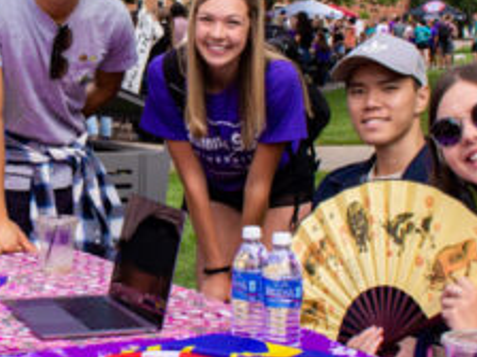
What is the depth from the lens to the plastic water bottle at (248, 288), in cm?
217.4
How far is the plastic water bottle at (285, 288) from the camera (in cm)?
208.6
